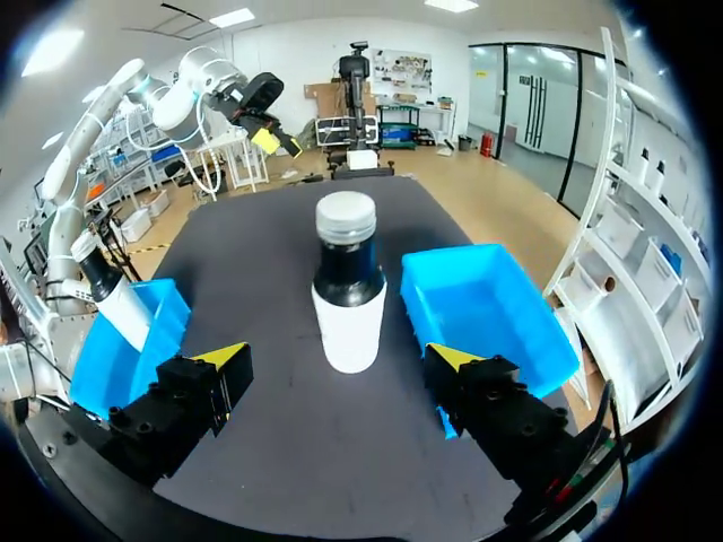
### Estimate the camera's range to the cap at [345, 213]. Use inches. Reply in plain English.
The distance from the camera to the cap at [345, 213] is 5.9 in.

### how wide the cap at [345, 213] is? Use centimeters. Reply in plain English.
To grasp the cap at [345, 213], the gripper must open about 3.8 cm.

